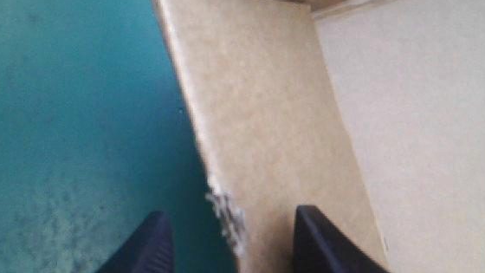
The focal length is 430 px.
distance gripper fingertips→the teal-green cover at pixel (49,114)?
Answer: 14.6 centimeters
